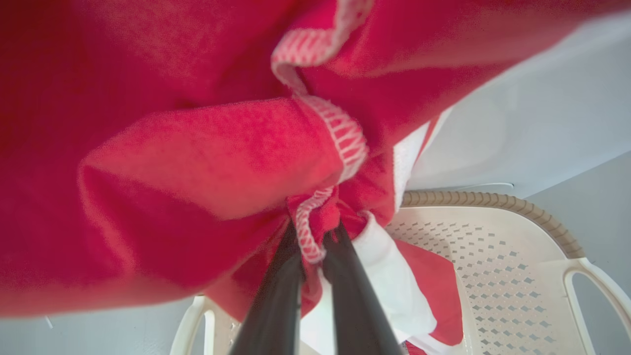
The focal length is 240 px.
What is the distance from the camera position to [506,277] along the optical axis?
223 millimetres

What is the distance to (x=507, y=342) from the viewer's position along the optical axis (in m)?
0.217

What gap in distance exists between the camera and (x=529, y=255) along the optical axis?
20.2cm

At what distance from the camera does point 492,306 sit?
23.4cm

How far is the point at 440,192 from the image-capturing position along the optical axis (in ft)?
0.738

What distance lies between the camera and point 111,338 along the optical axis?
0.270 meters

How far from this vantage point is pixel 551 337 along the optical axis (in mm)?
186

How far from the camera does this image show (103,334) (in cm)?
27.0

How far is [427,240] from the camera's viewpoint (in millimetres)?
283
